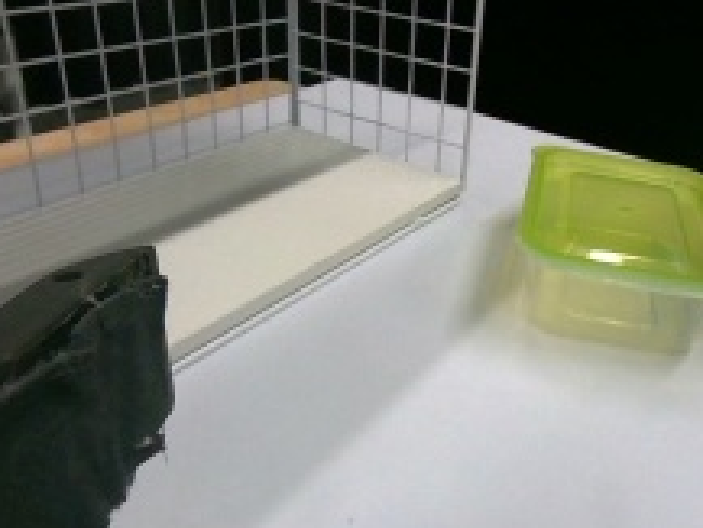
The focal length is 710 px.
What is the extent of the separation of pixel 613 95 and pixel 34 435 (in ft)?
2.570

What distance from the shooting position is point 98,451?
0.260ft

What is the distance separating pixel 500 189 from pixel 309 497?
1.002 ft

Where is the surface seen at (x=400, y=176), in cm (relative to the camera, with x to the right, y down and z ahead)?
(3.4, -6.0, 48.0)

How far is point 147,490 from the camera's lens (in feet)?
0.856

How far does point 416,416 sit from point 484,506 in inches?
2.09

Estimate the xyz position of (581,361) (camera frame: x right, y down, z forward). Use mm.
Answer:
(111, 47, 330)

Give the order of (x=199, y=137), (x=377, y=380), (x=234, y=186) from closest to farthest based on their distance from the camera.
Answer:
(x=377, y=380) → (x=234, y=186) → (x=199, y=137)

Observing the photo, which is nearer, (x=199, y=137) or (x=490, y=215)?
(x=490, y=215)

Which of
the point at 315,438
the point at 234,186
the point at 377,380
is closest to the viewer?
the point at 315,438

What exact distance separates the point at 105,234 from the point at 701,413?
0.312m

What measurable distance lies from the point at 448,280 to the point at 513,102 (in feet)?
1.642

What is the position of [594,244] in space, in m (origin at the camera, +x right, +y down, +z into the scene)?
(0.116, -0.009, 0.325)

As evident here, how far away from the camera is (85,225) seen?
40.3 centimetres

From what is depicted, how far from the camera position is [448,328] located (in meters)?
0.351

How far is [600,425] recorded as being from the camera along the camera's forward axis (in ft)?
0.951

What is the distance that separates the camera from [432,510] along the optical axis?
0.252m

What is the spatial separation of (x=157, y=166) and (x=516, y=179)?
25.2cm

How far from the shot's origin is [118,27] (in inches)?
20.82

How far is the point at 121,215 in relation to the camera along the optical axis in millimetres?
414

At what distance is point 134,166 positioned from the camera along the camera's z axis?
0.473 m

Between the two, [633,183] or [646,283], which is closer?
[646,283]

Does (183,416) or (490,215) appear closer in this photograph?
(183,416)
